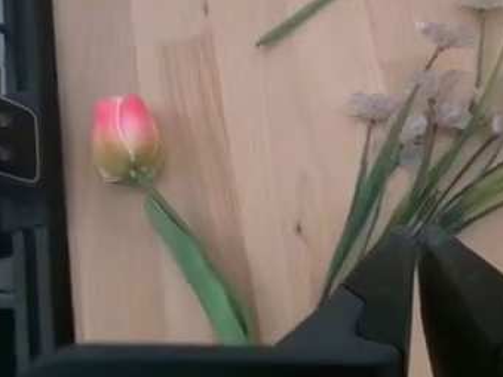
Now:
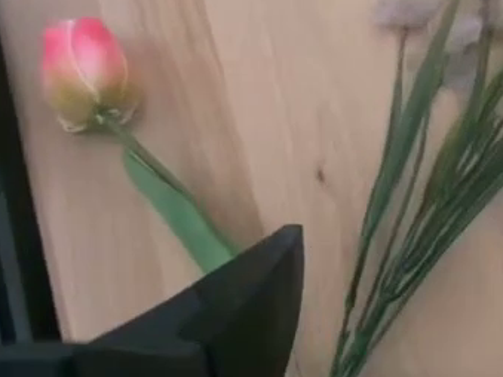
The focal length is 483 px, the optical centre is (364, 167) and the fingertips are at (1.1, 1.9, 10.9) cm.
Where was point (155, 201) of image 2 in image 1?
[166, 239]
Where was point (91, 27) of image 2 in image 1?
[134, 104]
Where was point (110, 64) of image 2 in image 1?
[146, 133]
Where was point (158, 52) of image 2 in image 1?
[181, 125]
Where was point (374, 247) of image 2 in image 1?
[336, 287]
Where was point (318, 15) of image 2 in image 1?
[306, 106]
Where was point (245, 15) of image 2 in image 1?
[251, 101]
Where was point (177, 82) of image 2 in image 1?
[193, 149]
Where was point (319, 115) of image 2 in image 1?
[300, 181]
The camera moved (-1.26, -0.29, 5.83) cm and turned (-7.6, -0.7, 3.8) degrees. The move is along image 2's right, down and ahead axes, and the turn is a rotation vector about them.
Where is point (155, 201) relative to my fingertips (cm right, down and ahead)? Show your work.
Match in image 1: (166, 239)
Lens distortion: small
Corrected for the turn = (166, 239) rotated by (7.6, 0.7, -3.8) degrees = (178, 187)
Shift in x = 178 - 155 = 23 px
Pixels from centre = 178 - 364 = -186 px
Depth = (focal length * move right - pixels from centre * move ahead) / shift = (483 * (-1.26) - (-186) * 5.83) / 23 = (-608.58 - (-1084.38)) / 23 = 475.8 / 23 = 20.7 cm
Right of the camera = (x - centre x) * depth / focal length = (155 - 364) * 20.7 / 483 = -9.0 cm
Down from the camera = (y - centre y) * depth / focal length = (201 - 167) * 20.7 / 483 = 1.5 cm
From the fingertips = (right, down, depth) - fingertips = (-9.0, 1.5, 20.7) - (1.1, 1.9, 10.9) = (-10.1, -0.4, 9.8) cm
If I closed now, would that point be between the fingertips? no
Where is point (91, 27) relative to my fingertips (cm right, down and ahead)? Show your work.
Match in image 1: (134, 104)
Lens distortion: small
Corrected for the turn = (134, 104) rotated by (7.6, 0.7, -3.8) degrees = (130, 54)
Shift in x = 130 - 91 = 39 px
Pixels from centre = 130 - 364 = -234 px
Depth = (focal length * move right - pixels from centre * move ahead) / shift = (483 * (-1.26) - (-234) * 5.83) / 39 = (-608.58 - (-1364.22)) / 39 = 755.64 / 39 = 19.4 cm
Right of the camera = (x - centre x) * depth / focal length = (91 - 364) * 19.4 / 483 = -11.0 cm
Down from the camera = (y - centre y) * depth / focal length = (27 - 167) * 19.4 / 483 = -5.6 cm
From the fingertips = (right, down, depth) - fingertips = (-11.0, -5.6, 19.4) - (1.1, 1.9, 10.9) = (-12.1, -7.5, 8.5) cm
If I closed now, would that point be between the fingertips? no
